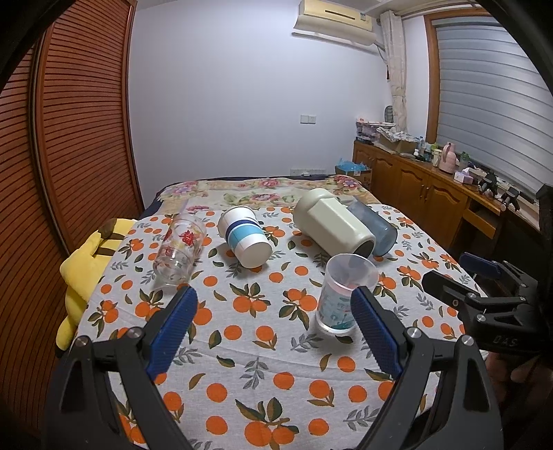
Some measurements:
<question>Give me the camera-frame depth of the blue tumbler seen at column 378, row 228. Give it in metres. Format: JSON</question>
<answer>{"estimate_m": 0.33}</answer>
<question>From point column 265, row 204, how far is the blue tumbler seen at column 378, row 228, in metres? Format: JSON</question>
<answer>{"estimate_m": 0.86}</answer>
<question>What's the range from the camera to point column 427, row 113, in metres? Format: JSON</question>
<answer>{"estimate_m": 1.46}</answer>
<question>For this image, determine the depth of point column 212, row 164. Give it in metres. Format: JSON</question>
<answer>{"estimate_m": 2.13}</answer>
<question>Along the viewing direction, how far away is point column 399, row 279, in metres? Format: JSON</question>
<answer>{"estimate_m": 0.30}</answer>
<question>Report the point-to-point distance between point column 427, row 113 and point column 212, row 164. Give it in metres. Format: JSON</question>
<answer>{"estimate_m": 2.32}</answer>
